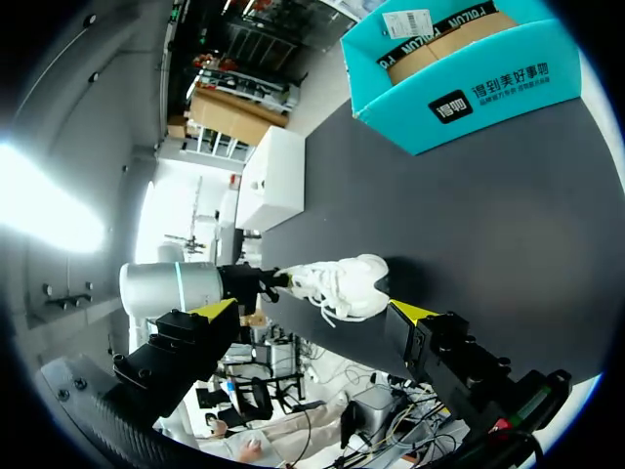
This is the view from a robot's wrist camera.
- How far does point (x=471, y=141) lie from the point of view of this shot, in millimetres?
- The z-distance from the camera to point (x=471, y=141) is 239mm.
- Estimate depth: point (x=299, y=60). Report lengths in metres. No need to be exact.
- The range from the camera to point (x=299, y=60) is 3.34m.
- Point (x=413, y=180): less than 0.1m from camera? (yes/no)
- no
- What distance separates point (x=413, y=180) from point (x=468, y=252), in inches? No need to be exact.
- Measured point to point, point (x=413, y=180) and point (x=468, y=252) are 7in apart.
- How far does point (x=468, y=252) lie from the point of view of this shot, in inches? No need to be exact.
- From the viewpoint of this photo, point (x=468, y=252) is 9in away.
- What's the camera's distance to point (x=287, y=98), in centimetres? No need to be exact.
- Point (x=287, y=98) appears at a camera distance of 295cm.
